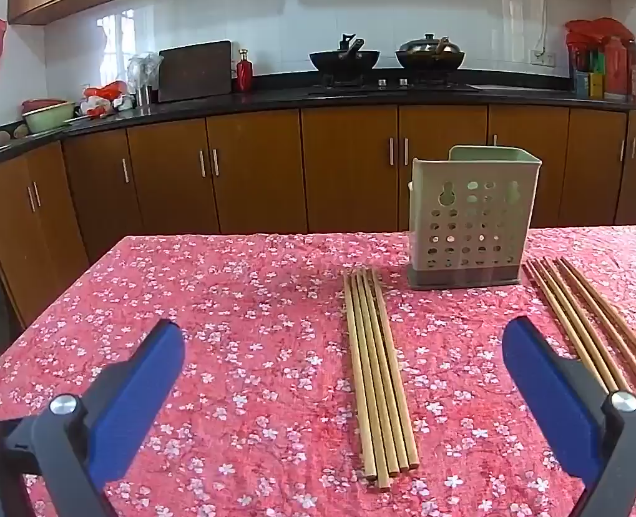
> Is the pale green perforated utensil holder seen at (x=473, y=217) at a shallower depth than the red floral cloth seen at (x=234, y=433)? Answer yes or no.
no
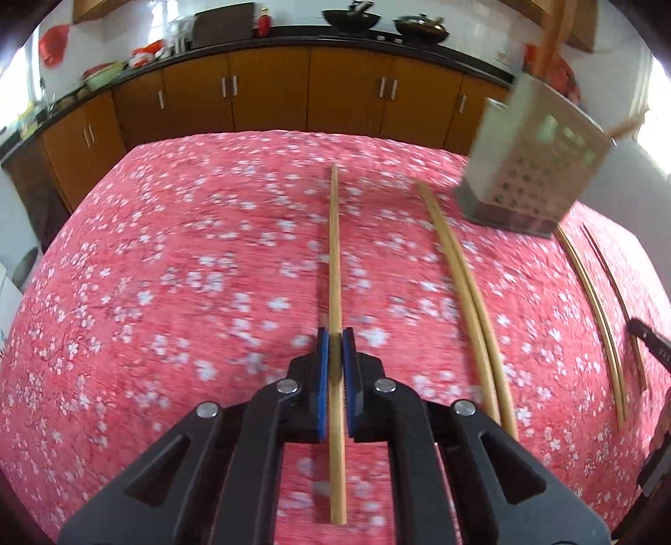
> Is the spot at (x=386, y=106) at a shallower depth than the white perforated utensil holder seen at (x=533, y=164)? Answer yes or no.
no
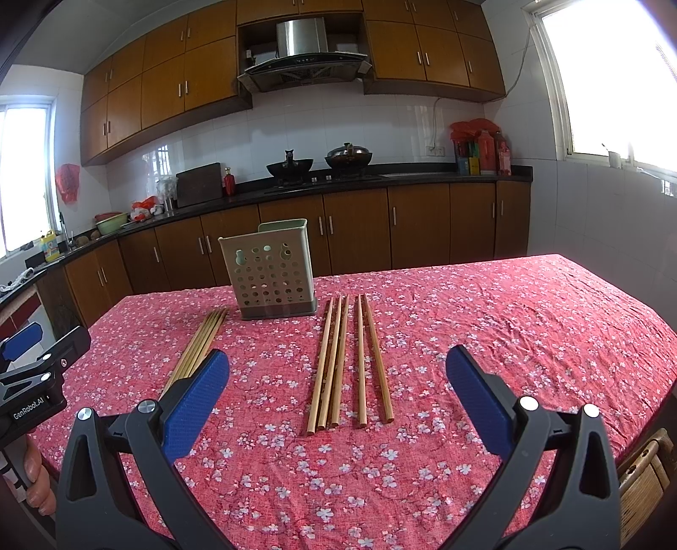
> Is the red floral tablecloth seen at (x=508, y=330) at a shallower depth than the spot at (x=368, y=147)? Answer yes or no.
yes
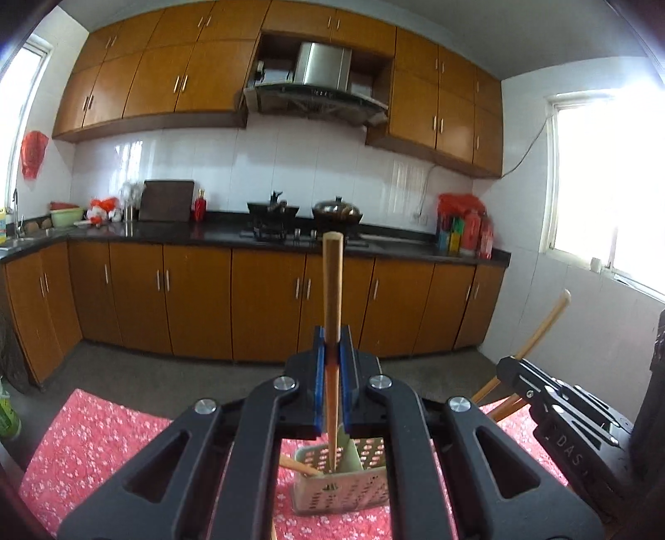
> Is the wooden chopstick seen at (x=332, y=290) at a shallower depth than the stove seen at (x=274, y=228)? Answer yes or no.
yes
